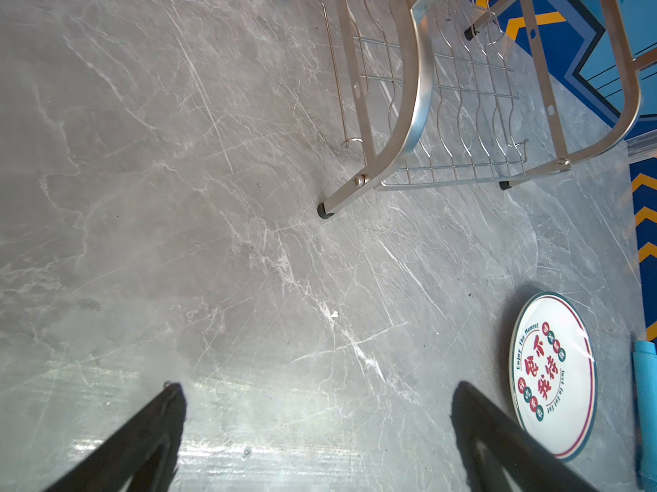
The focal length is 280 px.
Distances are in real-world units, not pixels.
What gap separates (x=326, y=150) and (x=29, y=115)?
0.232 metres

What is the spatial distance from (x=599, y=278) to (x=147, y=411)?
704 mm

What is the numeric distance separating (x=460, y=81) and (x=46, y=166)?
1.600 ft

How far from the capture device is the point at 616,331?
0.522m

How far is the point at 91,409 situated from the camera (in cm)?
18.1

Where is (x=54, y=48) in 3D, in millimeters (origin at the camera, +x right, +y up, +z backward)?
(-203, 137, -196)

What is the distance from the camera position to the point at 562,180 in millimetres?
511

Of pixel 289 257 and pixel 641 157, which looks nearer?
pixel 289 257

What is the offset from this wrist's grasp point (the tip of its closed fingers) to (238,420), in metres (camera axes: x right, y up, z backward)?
(-0.068, -0.081, -0.126)

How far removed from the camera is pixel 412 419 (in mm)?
295

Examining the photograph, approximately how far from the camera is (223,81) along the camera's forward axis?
0.250m

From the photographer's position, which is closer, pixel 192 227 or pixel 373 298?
pixel 192 227

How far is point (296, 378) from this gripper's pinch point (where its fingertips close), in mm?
164

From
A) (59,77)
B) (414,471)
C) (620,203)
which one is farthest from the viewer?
(620,203)

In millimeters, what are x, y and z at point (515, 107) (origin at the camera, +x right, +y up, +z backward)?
(316, 220, -473)

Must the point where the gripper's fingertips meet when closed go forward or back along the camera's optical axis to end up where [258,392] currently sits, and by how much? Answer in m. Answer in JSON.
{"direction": "forward", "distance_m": 0.135}

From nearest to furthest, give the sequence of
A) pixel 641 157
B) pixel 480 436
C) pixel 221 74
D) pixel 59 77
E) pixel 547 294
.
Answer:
pixel 480 436, pixel 59 77, pixel 221 74, pixel 547 294, pixel 641 157

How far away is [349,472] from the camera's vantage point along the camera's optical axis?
0.257 metres

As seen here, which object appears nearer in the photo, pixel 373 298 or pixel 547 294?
pixel 373 298

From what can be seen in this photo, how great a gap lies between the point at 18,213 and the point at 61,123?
6.6 centimetres

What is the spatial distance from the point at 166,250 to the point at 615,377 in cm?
71.8

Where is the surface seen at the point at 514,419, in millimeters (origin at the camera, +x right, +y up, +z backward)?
(240, -209, -367)

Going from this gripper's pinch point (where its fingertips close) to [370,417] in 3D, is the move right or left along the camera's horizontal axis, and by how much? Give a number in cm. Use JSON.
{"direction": "right", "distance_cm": 4.4}

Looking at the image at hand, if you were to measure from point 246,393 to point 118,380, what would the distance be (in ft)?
0.296

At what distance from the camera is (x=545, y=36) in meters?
0.515

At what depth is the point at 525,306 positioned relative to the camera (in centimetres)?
37.2

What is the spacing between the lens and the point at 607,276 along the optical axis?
1.759 ft
